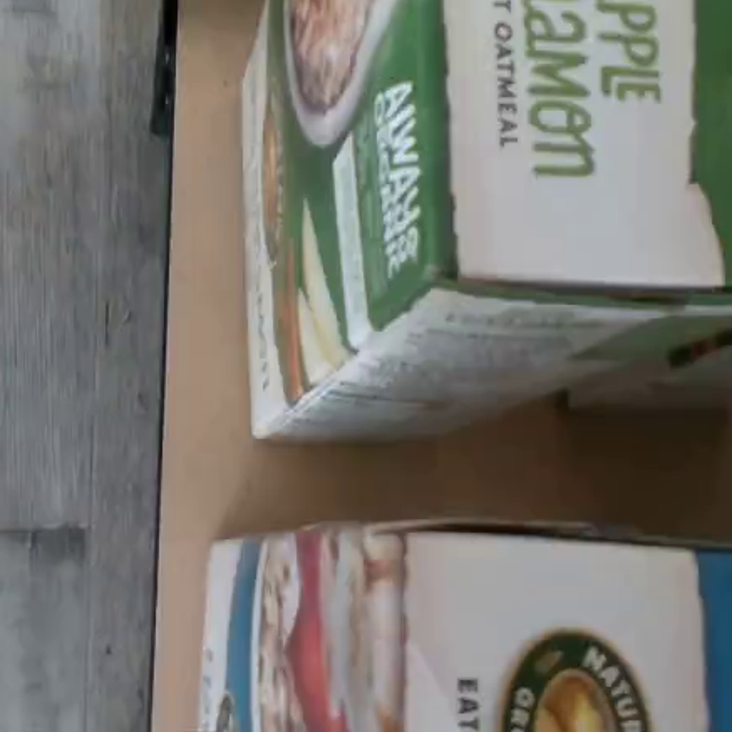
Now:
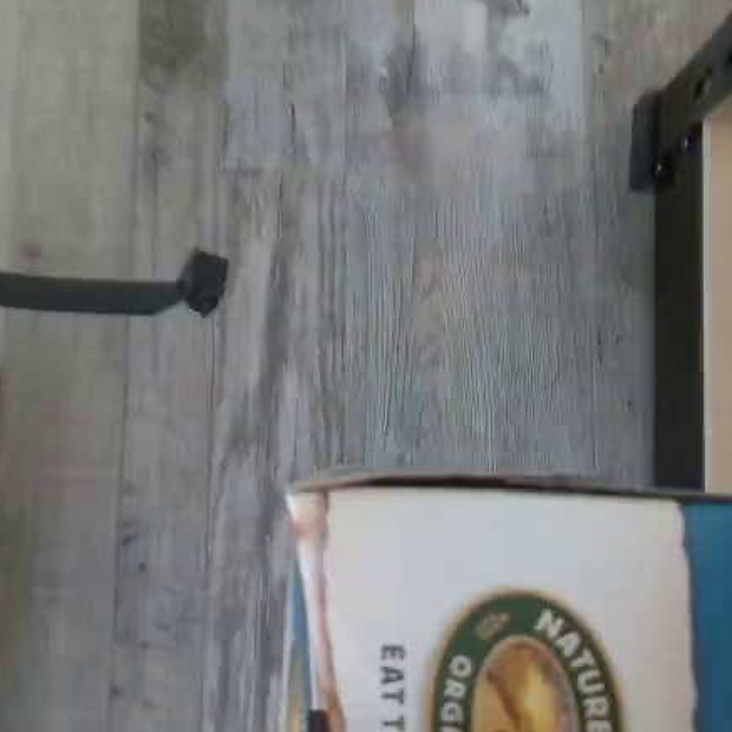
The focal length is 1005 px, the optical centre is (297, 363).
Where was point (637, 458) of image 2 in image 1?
[145, 466]
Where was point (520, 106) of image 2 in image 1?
[18, 27]
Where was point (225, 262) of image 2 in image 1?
out of view
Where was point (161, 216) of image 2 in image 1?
out of view
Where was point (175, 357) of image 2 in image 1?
out of view
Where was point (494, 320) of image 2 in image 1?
out of view
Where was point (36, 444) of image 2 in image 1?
out of view
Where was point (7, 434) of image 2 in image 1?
out of view
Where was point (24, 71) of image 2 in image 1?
out of view
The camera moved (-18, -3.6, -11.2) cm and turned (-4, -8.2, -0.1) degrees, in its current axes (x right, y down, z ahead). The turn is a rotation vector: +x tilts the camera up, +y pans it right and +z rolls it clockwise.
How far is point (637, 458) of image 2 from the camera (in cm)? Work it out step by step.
Match in image 1: (145, 466)
Lens distortion: small
Without the rotation = (145, 466) rotated by (4, 8.2, 0.1) degrees = (290, 394)
Disparity in x = 290 − 637 = -347 px
Pixels from centre = 290 − 297 = -7 px
Depth = (focal length × move right − pixels from centre × move ahead) / disparity = (1005 × (-18) − (-7) × (-11.2)) / (-347) = (-18090 − 78.4) / (-347) = -18168.4 / (-347) = 52.4 cm
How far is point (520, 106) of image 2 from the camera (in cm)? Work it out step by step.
Match in image 1: (18, 27)
Lens distortion: small
Without the rotation = (18, 27) rotated by (4, 8.2, 0.1) degrees = (164, -42)
Disparity in x = 164 − 520 = -356 px
Pixels from centre = 164 − 297 = -133 px
Depth = (focal length × move right − pixels from centre × move ahead) / disparity = (1005 × (-18) − (-133) × (-11.2)) / (-356) = (-18090 − 1489.6) / (-356) = -19579.6 / (-356) = 55.0 cm
